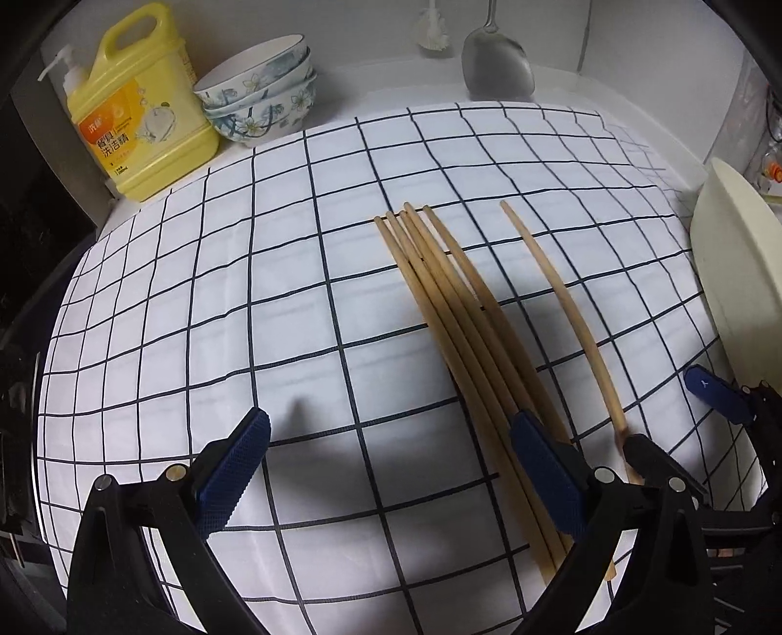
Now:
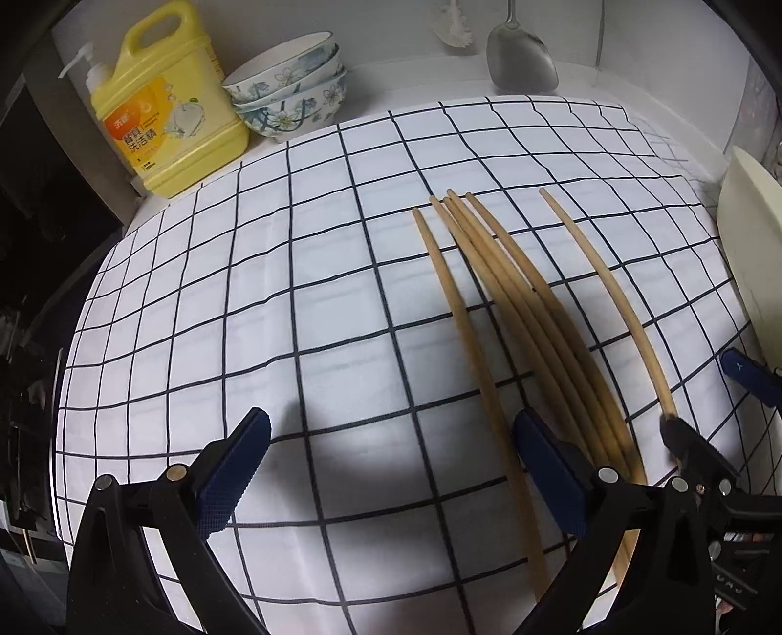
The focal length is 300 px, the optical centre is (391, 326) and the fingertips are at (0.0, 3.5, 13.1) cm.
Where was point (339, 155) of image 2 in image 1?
[303, 163]
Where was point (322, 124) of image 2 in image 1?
[290, 130]
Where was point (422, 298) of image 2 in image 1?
[372, 315]
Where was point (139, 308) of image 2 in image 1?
[110, 316]
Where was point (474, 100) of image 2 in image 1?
[443, 106]
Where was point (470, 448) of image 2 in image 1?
[411, 463]
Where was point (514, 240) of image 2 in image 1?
[467, 256]
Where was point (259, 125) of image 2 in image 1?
[228, 130]
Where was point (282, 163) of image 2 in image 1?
[247, 171]
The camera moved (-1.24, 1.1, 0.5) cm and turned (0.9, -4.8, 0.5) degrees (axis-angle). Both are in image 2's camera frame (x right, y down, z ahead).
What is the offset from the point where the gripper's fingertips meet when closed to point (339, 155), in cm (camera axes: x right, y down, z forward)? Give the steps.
In image 1: (303, 163)
Lens distortion: too large to triangulate
Depth by eye ≈ 20.6 cm
Right of the camera ≈ -4.1 cm
Down from the camera ≈ -13.5 cm
From the fingertips = (right, down, depth) − fingertips = (-4.1, -13.5, 20.6) − (0.0, 3.5, 13.1) = (-4.1, -17.0, 7.5) cm
Between the fingers? no
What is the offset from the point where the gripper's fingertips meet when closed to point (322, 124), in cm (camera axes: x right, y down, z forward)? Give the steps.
In image 1: (290, 130)
Lens distortion: large, but it has little effect on this depth
Without the rotation = (290, 130) rotated by (-0.9, 4.8, -0.5) degrees = (317, 142)
Parallax in y = 142 − 124 = 18 px
Pixels from centre = 142 − 326 = -184 px
Depth = (focal length × move down − pixels from centre × move ahead) / parallax = (300 × 1.1 − (-184) × 0.5) / 18 = (330 − (-92)) / 18 = 422 / 18 = 23.4 cm
Right of the camera ≈ -6.5 cm
Down from the camera ≈ -19.4 cm
From the fingertips = (right, down, depth) − fingertips = (-6.5, -19.4, 23.4) − (0.0, 3.5, 13.1) = (-6.5, -22.9, 10.3) cm
Between the fingers? no
